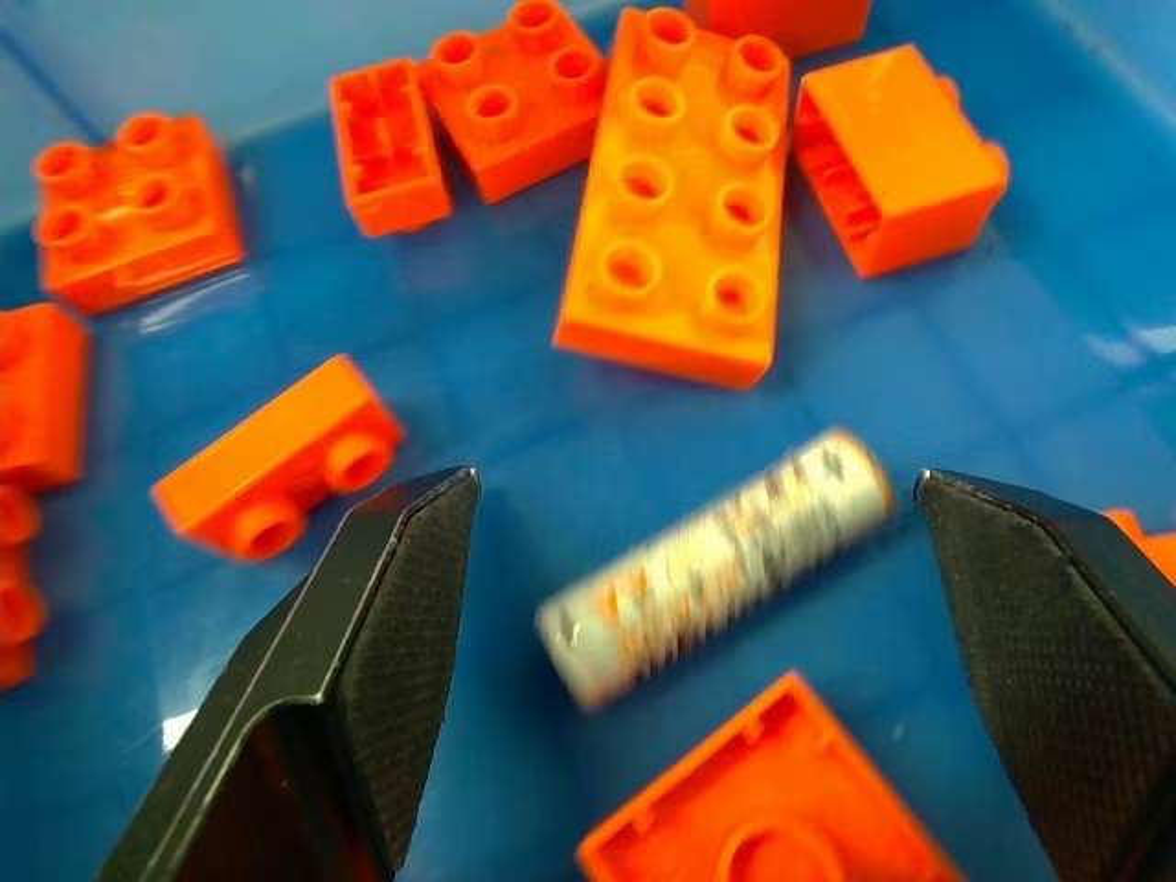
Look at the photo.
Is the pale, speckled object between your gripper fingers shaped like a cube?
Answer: No, it's a cylinder.
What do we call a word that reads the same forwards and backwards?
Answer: It is called a palindrome.
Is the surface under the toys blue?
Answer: Yes, it's blue.
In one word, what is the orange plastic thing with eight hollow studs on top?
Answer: Brick
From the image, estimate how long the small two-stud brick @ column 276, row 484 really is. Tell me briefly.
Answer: It measures roughly 0.032 m.
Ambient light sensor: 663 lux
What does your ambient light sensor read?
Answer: 663 lux
